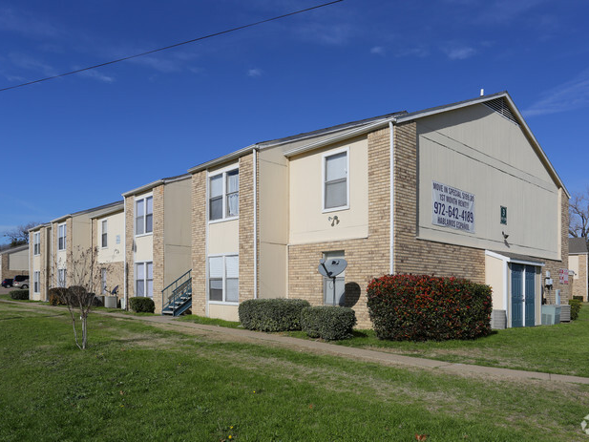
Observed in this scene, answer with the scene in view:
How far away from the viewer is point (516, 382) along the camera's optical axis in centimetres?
819

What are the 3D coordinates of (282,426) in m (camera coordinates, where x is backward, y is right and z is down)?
(-5.94, -0.14, 2.34)

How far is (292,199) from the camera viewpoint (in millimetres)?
17751

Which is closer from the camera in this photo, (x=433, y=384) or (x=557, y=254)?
(x=433, y=384)

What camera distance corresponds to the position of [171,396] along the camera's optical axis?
7319 millimetres

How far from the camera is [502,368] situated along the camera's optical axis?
9.70 metres

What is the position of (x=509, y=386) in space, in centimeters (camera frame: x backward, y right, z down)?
(-788, 326, 251)

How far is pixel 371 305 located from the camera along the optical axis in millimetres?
12797

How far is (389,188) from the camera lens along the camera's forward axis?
14.1 meters

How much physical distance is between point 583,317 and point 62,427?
24018 mm

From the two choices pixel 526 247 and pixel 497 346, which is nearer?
pixel 497 346

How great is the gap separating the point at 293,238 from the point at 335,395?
10559 millimetres

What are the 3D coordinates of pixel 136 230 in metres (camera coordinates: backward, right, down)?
(-24.95, -7.53, 0.46)

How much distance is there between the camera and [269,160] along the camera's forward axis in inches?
685

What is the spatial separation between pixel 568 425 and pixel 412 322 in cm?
648

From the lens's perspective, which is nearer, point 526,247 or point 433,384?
point 433,384

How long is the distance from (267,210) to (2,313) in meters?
12.6

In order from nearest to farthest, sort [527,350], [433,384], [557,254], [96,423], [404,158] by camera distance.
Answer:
[96,423] → [433,384] → [527,350] → [404,158] → [557,254]

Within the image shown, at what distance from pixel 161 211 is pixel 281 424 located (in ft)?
57.8

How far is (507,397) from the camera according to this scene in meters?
7.11

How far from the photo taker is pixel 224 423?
609 centimetres

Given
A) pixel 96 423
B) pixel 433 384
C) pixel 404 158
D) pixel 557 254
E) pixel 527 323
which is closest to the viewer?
pixel 96 423

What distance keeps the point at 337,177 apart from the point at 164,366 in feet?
28.4
